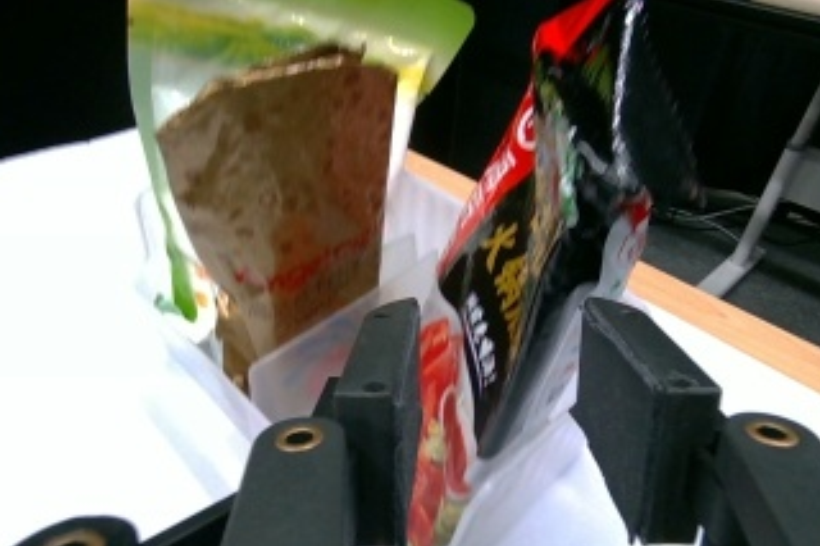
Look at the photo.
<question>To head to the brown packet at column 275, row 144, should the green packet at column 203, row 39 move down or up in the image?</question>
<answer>down</answer>
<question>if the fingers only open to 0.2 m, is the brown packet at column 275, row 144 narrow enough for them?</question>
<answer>yes</answer>
